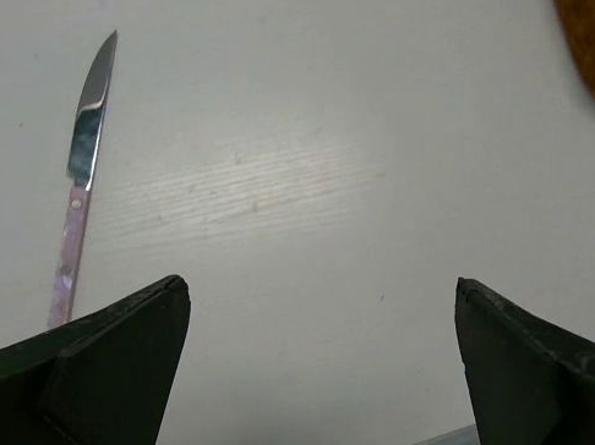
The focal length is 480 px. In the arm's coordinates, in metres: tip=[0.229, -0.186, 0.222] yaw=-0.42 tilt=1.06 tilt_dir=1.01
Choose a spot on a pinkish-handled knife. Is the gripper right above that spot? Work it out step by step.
Pinkish-handled knife: at (89, 119)
Spot straight below the gripper: (264, 302)
Gap right in the image ≈ -0.128 m
Gap up in the image ≈ 0.129 m
Image right, in the arm's axes = (cos(yaw), sin(yaw)) = (cos(-0.42), sin(-0.42)) = (0.913, -0.408)
Image up, in the arm's axes = (-sin(yaw), cos(yaw)) = (0.408, 0.913)
Move = gap right × image right + gap up × image up = -0.128 × (0.913, -0.408) + 0.129 × (0.408, 0.913) = (-0.064, 0.170) m
Target = tip + move = (0.229, -0.186) + (-0.064, 0.170) = (0.165, -0.016) m
Length of the move = √((-0.064)² + 0.170²) = 0.182 m
Lined up (within 0.02 m)? 0.182 ≥ 0.02, so no
